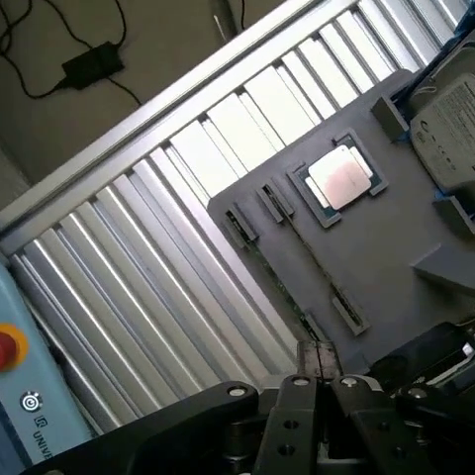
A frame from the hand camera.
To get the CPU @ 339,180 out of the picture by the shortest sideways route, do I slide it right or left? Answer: right
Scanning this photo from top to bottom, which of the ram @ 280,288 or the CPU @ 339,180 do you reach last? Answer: the ram
